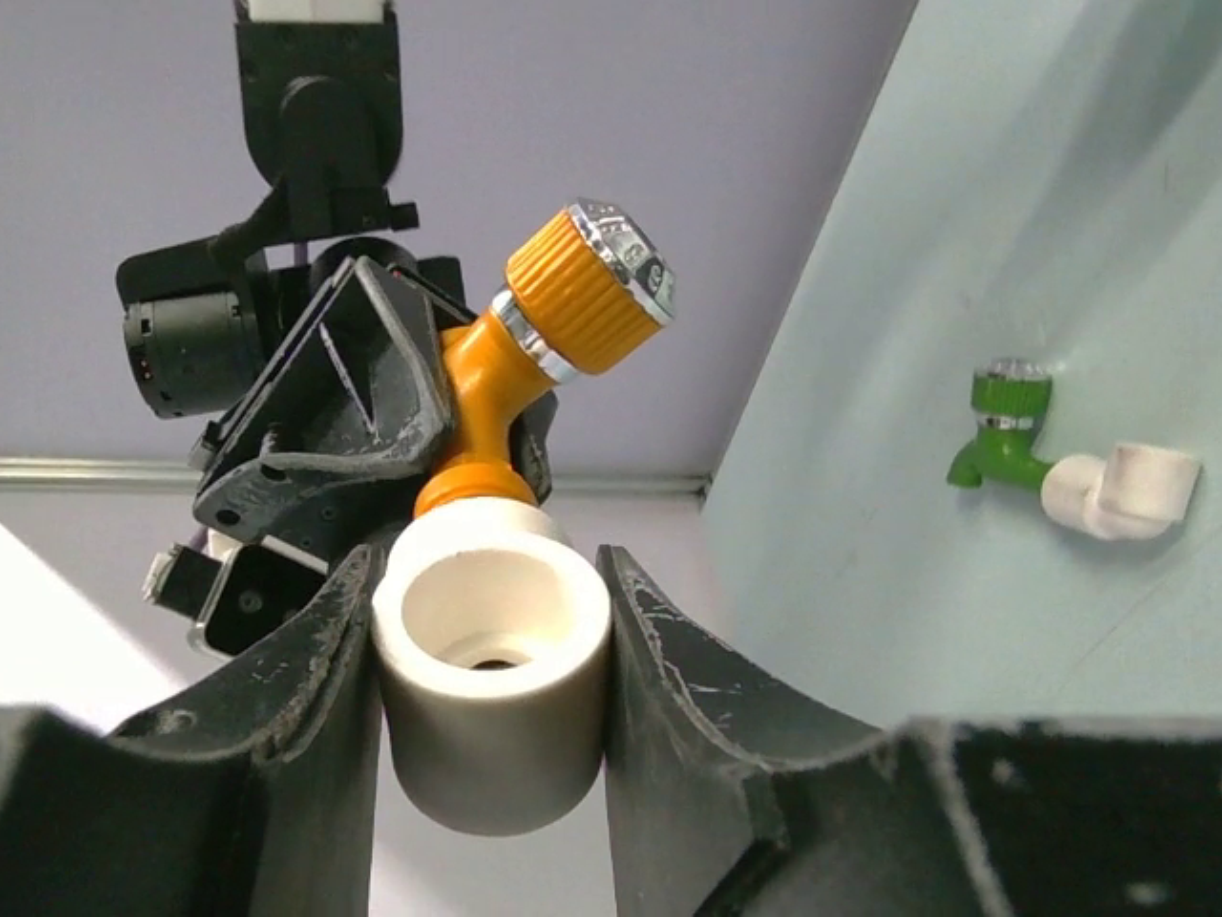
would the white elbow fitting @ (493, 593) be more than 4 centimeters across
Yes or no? no
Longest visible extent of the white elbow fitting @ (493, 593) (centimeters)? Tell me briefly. I make the white elbow fitting @ (493, 593) about 5.1 centimeters.
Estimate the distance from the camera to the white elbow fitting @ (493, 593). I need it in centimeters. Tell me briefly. 12.4 centimeters or so.
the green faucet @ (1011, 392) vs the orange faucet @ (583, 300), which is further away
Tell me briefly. The more distant is the green faucet.
